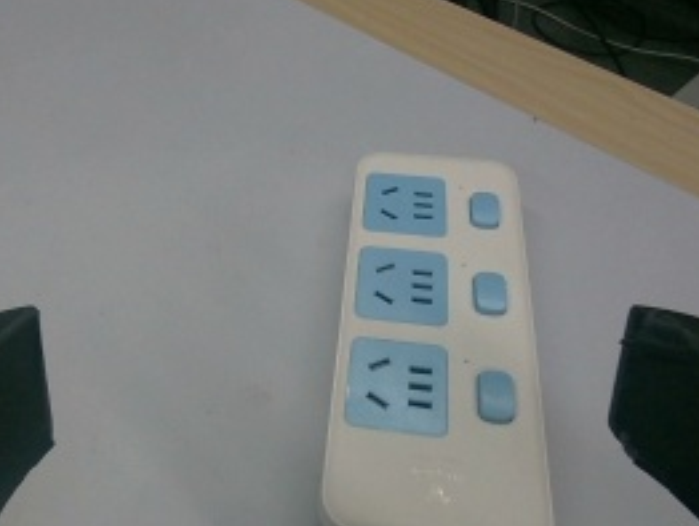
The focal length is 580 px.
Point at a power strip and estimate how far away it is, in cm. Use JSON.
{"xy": [436, 497], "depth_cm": 17.7}
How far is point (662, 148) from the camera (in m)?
0.328
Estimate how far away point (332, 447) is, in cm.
18.7
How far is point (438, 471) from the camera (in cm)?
18.1
